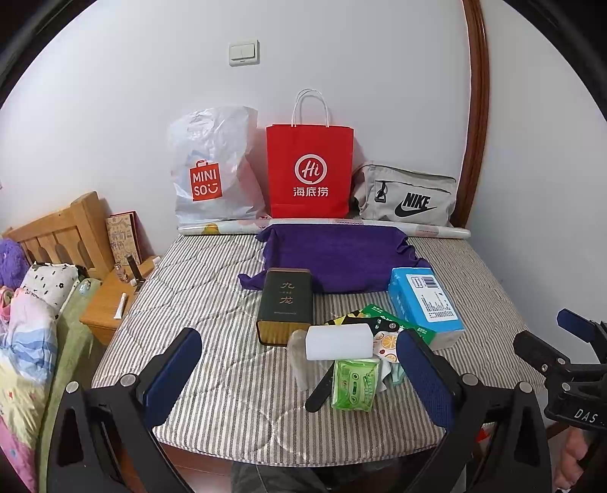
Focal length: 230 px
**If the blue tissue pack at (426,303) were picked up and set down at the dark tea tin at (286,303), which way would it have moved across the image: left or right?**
Left

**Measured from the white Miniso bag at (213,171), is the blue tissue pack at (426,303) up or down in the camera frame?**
Down

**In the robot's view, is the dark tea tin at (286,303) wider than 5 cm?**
Yes

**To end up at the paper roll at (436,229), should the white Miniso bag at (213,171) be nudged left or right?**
Right

